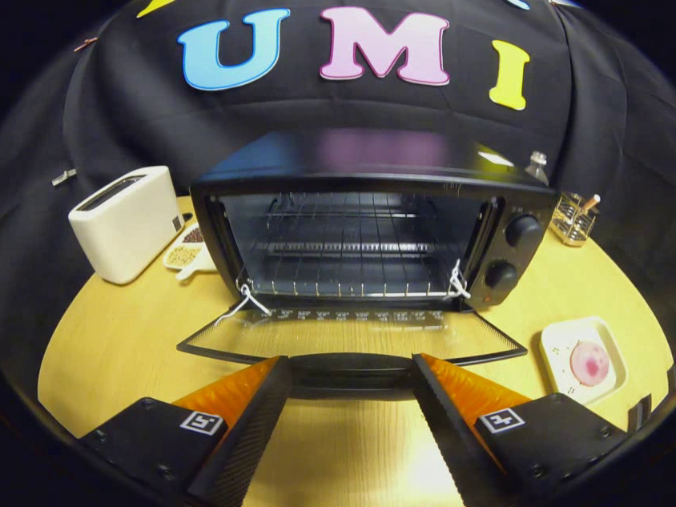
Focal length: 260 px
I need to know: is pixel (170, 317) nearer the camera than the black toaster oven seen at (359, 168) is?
no
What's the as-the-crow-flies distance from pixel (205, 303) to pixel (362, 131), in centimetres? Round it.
35 cm
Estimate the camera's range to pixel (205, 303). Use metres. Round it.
Depth: 0.33 m.
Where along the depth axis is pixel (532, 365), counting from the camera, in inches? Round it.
It's about 9 in away.
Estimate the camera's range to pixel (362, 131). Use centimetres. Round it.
The camera is 33 cm from pixel (362, 131).
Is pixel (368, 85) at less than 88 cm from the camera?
yes
